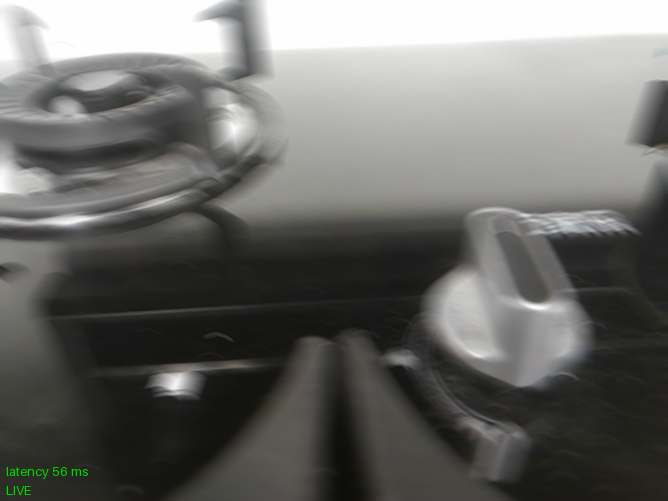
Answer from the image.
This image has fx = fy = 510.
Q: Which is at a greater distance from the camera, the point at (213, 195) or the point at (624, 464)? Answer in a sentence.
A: Between the point at (213, 195) and the point at (624, 464), the greater distance from the camera belongs to the point at (213, 195).
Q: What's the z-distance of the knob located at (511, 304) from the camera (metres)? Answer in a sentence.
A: The estimated depth of the knob located at (511, 304) from the camera is 0.128 meters.
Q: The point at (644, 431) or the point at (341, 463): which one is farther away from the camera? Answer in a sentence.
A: Of the point at (644, 431) and the point at (341, 463), the camera is farther from the point at (644, 431).
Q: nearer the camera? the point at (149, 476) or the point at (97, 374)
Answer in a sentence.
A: When the point at (149, 476) and the point at (97, 374) are compared by distance to the camera, the closer is the point at (149, 476).
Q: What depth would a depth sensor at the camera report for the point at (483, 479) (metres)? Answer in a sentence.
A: The range from the camera to the point at (483, 479) is 0.131 meters.
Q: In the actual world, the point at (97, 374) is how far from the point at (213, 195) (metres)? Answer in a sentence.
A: Taking depth into account, the point at (97, 374) and the point at (213, 195) are 0.114 meters apart.
